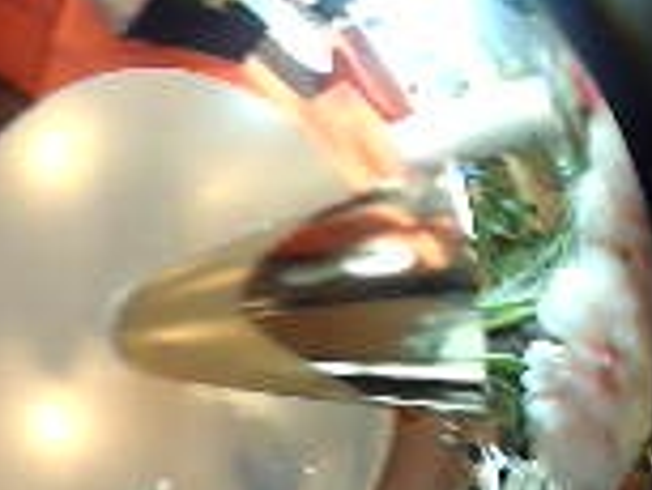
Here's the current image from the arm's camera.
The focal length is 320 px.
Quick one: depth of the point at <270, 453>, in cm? 38.2 centimetres.
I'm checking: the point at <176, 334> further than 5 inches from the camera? Yes.
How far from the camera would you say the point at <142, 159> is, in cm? 33.0 centimetres.
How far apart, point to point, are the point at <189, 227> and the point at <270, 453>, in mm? 309 millimetres.
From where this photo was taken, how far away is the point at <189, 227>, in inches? 14.0 inches.
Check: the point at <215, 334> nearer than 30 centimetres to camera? Yes.
